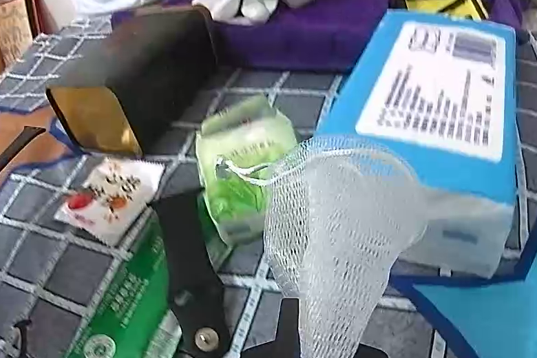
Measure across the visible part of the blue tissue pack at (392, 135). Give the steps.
True size ≈ 8.7 cm
Edge pixels: (319, 126), (515, 152)
Size in the image = √((515 − 319)² + (152 − 126)²) = 198 px
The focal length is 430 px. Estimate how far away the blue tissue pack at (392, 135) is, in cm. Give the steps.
Distance = focal length × true size ÷ size in the image = 430 × 8.7 ÷ 198 = 18.9 cm
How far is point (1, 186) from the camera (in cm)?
27.4
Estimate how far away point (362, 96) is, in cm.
19.8
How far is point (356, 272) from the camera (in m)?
0.112
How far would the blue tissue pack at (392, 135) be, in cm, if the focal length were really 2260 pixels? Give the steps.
Distance = focal length × true size ÷ size in the image = 2260 × 8.7 ÷ 198 = 99.3 cm
